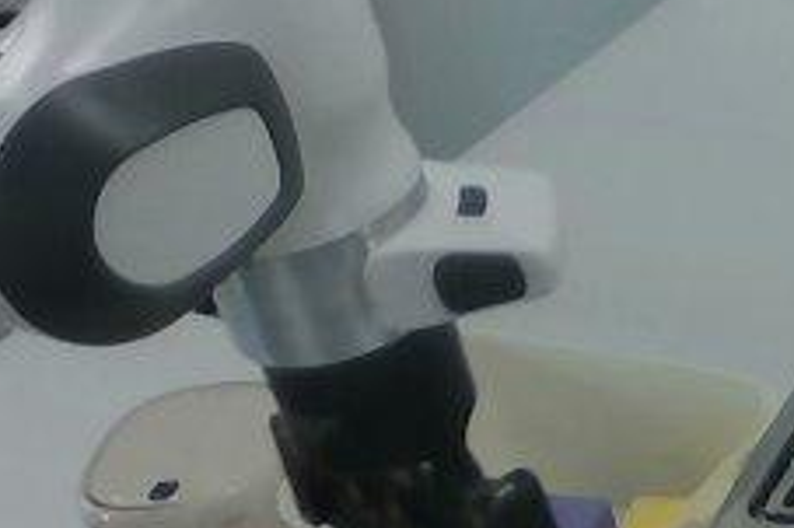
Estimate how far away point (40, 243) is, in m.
0.64
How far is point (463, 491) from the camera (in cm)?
80.0
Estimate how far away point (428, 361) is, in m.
0.78
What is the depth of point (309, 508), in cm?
89.3
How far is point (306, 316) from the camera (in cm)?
74.6
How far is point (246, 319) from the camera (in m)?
0.76
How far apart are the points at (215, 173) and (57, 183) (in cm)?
5.1
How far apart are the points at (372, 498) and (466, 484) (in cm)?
6.0
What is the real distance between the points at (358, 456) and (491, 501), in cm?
5.2
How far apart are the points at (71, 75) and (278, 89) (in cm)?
7.4
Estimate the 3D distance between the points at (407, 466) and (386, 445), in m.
0.02
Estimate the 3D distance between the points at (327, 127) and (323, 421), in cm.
12.0
